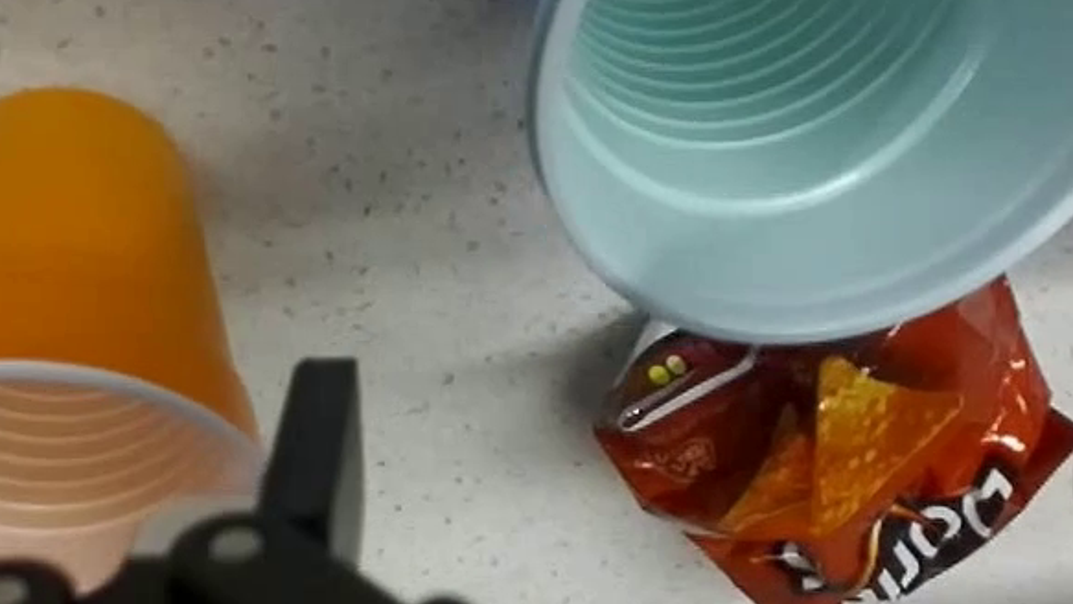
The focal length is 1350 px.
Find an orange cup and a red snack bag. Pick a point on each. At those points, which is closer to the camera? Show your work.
Orange cup: pixel (45, 336), depth ≈ 19.7 cm
Red snack bag: pixel (847, 455), depth ≈ 32.3 cm
Depths: 19.7 < 32.3
Answer: orange cup
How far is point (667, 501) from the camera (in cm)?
33.4
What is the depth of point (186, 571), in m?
0.11
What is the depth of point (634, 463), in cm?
33.7
